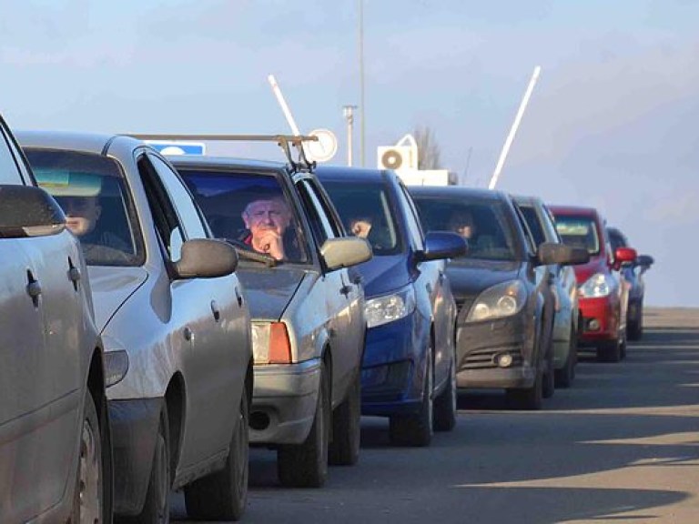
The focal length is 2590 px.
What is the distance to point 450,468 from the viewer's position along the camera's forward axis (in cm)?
1419

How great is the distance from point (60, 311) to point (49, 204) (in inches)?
22.7

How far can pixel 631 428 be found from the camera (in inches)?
713

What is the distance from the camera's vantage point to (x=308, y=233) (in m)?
13.5

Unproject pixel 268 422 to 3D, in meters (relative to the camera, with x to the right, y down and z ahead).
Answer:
(-0.37, 0.75, 12.03)

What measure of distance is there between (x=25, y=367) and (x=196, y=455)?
3283mm

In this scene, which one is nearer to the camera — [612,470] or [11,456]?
[11,456]

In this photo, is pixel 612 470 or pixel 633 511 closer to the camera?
pixel 633 511

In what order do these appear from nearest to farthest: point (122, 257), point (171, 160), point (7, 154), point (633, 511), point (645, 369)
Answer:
point (7, 154) → point (122, 257) → point (633, 511) → point (171, 160) → point (645, 369)

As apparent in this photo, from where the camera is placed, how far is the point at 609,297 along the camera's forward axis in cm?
3067

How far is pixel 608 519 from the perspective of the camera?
11125 millimetres

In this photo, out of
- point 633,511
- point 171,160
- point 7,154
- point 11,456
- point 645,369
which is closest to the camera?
point 11,456

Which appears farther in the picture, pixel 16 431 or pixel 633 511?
pixel 633 511

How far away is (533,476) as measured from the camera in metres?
13.7

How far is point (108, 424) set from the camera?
25.8 ft

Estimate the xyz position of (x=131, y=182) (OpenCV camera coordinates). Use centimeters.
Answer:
(-83, -30, 987)

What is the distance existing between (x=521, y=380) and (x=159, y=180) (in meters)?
9.89

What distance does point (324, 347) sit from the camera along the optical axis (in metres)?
12.7

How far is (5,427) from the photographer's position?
6.18m

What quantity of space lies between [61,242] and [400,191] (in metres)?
9.84

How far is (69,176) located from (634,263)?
2999cm

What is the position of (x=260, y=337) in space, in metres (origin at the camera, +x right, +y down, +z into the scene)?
(-0.42, 0.35, 12.15)

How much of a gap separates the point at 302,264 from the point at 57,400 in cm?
644
